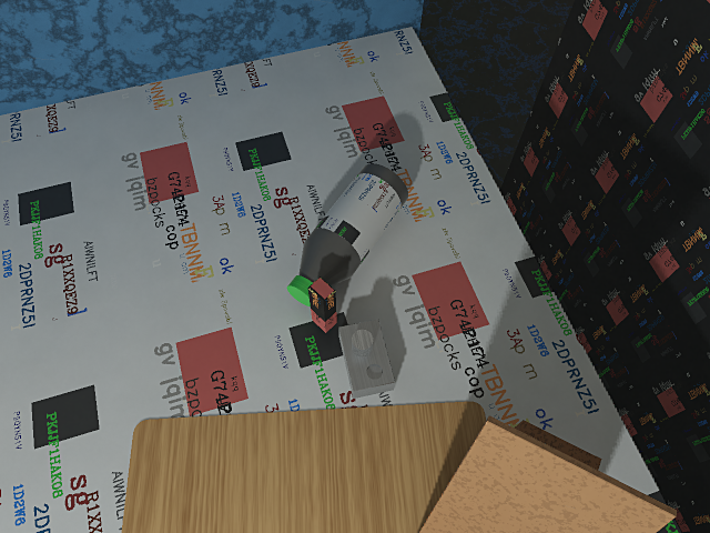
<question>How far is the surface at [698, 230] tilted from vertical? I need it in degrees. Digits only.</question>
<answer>0</answer>
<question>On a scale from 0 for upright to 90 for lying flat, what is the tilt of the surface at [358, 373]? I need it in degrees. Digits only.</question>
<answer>90</answer>
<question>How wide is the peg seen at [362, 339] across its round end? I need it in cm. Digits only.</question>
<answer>2</answer>
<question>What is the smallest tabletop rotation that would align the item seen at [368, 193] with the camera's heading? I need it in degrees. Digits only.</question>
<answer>31</answer>
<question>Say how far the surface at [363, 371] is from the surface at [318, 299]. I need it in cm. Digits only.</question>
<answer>8</answer>
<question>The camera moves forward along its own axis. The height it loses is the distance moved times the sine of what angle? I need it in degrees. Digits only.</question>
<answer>62</answer>
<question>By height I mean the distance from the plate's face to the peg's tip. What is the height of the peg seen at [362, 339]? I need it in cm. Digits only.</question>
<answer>2</answer>
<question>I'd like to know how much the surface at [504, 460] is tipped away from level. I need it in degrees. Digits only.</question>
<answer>69</answer>
